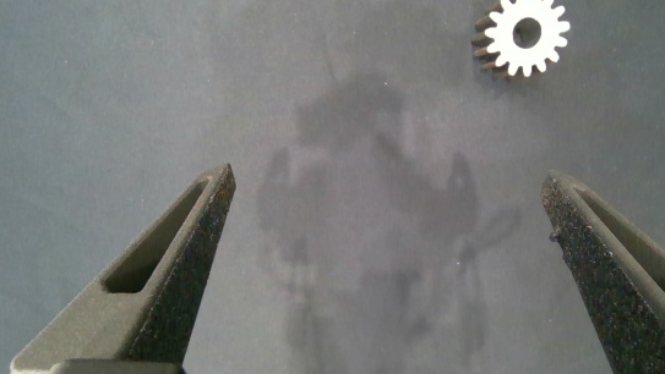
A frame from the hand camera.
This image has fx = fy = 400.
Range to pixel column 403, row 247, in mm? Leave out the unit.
250

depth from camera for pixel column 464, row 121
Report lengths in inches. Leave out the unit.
9.1

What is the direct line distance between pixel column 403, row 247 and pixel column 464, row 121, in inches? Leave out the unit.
3.4

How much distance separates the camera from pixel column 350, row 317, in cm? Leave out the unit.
26.3

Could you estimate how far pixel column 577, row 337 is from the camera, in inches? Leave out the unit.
10.2

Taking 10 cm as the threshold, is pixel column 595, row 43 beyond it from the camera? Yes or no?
Yes.

